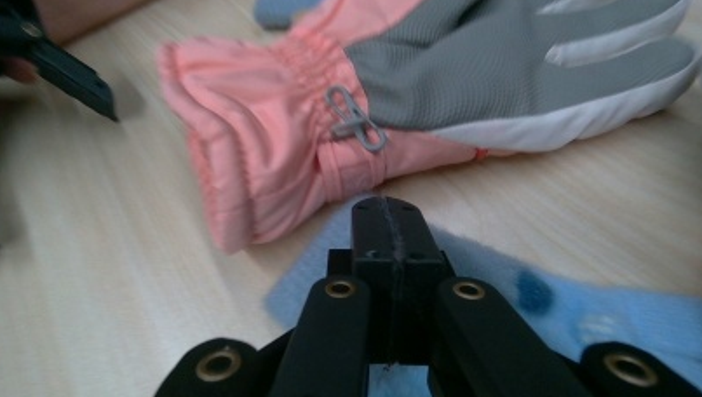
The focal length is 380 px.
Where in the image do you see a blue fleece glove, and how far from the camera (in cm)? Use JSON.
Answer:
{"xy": [586, 319], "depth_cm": 11.9}

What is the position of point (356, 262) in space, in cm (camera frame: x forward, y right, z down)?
(7.6, 0.1, 1.3)

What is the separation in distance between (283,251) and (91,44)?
22.7 centimetres

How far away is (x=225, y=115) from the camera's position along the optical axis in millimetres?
115

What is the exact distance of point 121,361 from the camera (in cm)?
13.4

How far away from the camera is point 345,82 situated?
13.1 cm

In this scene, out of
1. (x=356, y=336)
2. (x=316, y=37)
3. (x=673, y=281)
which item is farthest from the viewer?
(x=316, y=37)

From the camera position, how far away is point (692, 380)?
0.11 m

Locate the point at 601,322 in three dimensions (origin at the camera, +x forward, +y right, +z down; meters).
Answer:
(0.118, 0.078, 0.039)

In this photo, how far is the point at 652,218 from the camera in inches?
5.20

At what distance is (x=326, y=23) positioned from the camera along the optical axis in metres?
0.15

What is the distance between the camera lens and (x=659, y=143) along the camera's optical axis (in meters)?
0.15

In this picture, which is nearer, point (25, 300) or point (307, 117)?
point (307, 117)

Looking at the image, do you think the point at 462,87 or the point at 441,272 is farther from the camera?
the point at 462,87

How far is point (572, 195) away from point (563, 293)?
3.9 centimetres

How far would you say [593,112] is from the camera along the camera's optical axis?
0.14m

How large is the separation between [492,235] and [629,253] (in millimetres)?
44
